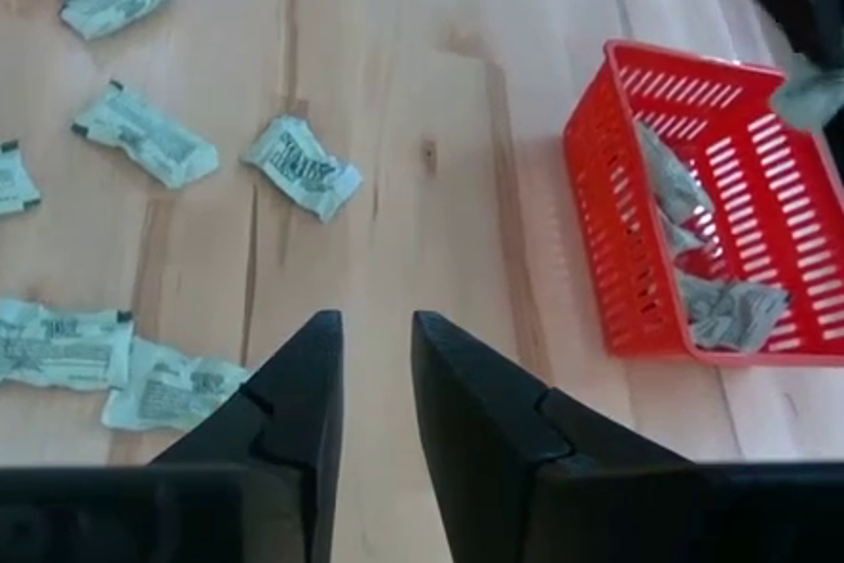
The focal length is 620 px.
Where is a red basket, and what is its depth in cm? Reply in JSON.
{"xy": [780, 230], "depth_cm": 30.2}
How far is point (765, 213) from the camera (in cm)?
31.0
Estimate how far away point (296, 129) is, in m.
0.281
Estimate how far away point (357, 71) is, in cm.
31.2
